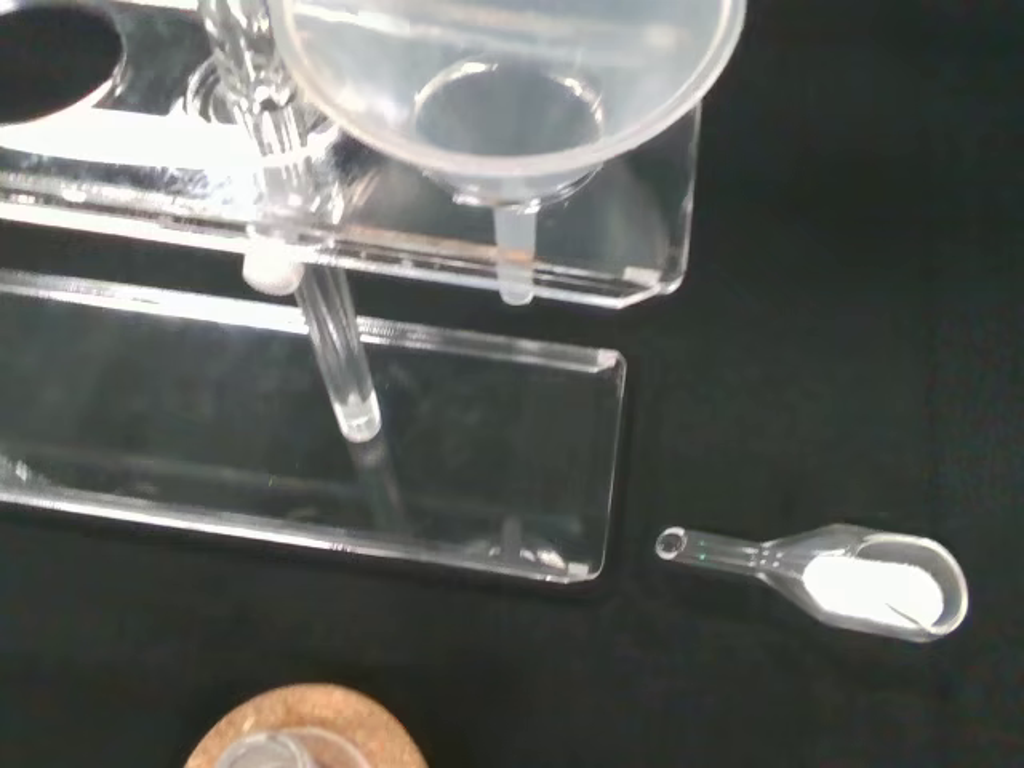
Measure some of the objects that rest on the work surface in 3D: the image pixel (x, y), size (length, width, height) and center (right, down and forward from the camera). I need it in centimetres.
1. glass weighing scoop: [847, 576], [10.4, 3.2, 1.8], [10.5, 6.6, 34.6] cm

